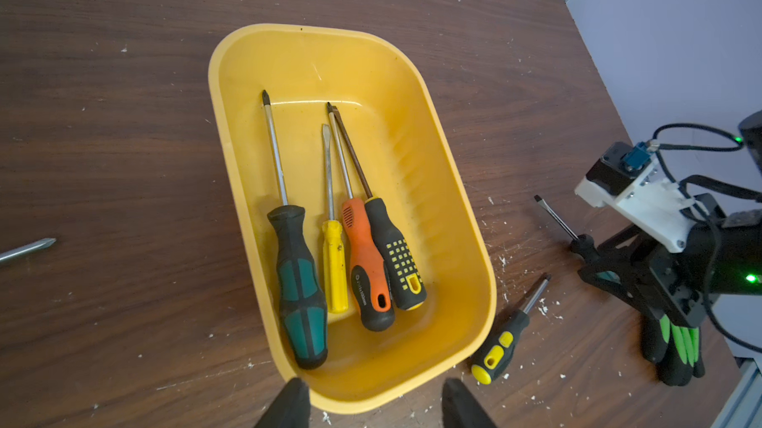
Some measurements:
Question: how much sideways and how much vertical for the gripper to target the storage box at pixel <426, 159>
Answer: right by 49 mm / up by 21 mm

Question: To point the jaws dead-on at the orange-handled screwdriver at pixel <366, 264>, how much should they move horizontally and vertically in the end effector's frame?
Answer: left by 4 mm / down by 38 mm

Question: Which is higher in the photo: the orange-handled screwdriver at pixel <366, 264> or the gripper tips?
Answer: the orange-handled screwdriver at pixel <366, 264>

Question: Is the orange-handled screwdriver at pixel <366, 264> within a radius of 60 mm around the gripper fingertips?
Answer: no

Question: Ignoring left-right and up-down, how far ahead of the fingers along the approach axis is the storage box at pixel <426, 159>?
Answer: about 183 mm

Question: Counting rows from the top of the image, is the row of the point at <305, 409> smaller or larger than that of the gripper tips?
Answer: larger

